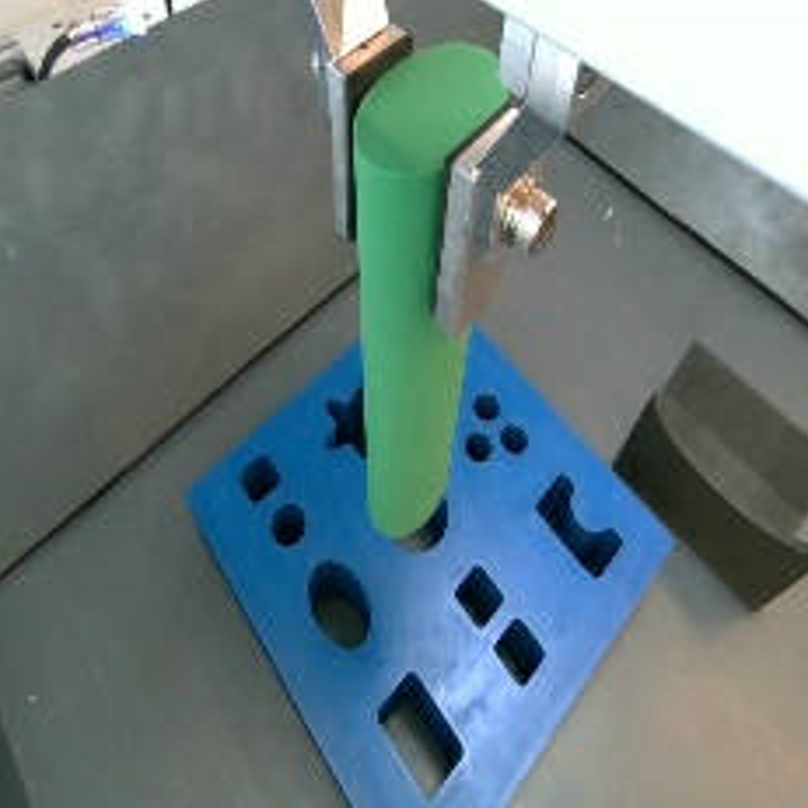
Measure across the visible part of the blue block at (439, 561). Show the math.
True size ≈ 22.8 cm
Edge pixels: (292, 696), (577, 437)
Size in pixels = √((577 - 292)² + (696 - 437)²) = 385 px
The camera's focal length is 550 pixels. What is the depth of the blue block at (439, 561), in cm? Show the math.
Depth = focal length × true size / size in pixels = 550 × 22.8 / 385 = 32.6 cm
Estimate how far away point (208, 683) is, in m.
0.355
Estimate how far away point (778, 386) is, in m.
0.473
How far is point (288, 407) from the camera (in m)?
0.394
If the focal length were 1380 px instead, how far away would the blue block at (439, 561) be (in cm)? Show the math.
Depth = focal length × true size / size in pixels = 1380 × 22.8 / 385 = 81.7 cm
